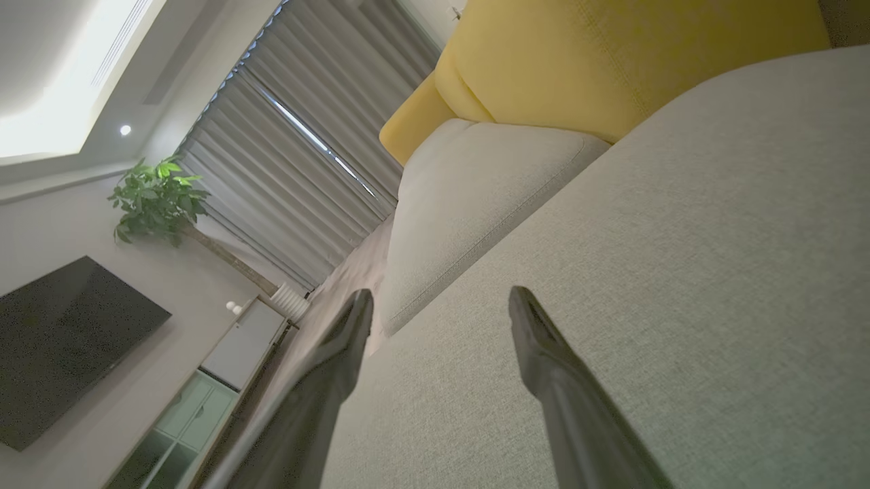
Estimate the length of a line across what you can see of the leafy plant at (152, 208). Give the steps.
Real span ≈ 77.4 cm
Edge pixels: (125, 242), (183, 172)
Apparent span = √((183 − 125)² + (242 − 172)²) = 91 px
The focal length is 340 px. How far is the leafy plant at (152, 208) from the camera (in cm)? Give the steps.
Depth = focal length × real span ÷ apparent span = 340 × 77.4 ÷ 91 = 289.2 cm
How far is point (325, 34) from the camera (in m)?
3.046
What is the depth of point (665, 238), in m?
0.238
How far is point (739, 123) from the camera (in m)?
0.268
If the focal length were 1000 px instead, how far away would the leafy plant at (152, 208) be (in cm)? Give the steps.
Depth = focal length × real span ÷ apparent span = 1000 × 77.4 ÷ 91 = 850.5 cm
